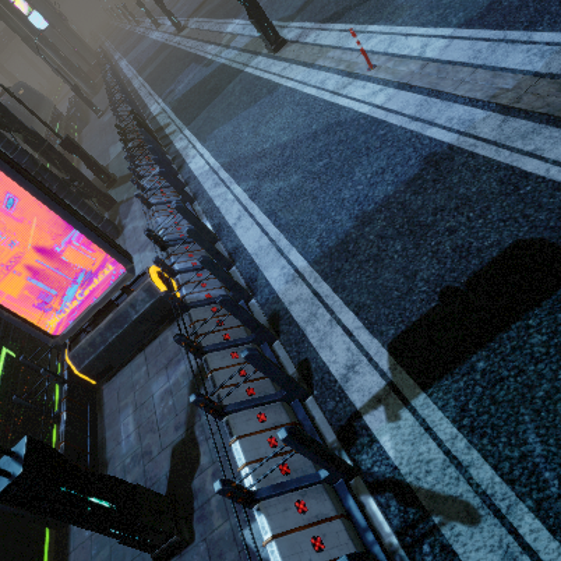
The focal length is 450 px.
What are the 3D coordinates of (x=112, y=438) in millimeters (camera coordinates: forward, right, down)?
(7746, -3068, 2884)

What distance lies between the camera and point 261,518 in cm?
440

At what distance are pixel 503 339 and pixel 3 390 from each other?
8.79 metres

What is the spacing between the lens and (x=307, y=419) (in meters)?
5.49

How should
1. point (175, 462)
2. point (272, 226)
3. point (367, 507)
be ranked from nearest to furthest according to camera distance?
1. point (367, 507)
2. point (175, 462)
3. point (272, 226)

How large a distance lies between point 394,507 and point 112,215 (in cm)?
1365

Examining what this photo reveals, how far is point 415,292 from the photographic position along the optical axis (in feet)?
19.5

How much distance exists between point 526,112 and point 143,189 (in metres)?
9.00

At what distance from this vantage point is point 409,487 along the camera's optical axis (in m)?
4.58

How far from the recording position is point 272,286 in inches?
302

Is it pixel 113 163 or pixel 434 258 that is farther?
pixel 113 163

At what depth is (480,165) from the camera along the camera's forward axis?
21.7 feet

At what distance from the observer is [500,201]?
6.06 metres

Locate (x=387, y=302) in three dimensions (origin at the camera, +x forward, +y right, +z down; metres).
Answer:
(6.11, 1.37, 0.29)

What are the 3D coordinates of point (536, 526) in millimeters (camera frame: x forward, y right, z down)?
(3889, 2046, 2007)

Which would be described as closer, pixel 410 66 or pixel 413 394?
pixel 413 394

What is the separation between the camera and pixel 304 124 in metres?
10.5

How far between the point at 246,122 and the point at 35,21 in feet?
104

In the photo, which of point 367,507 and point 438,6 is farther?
point 438,6

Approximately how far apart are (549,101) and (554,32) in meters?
1.63

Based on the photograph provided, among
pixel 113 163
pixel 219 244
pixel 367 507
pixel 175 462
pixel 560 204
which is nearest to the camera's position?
pixel 367 507

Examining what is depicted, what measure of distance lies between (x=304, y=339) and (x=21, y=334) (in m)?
7.58

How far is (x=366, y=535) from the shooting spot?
171 inches
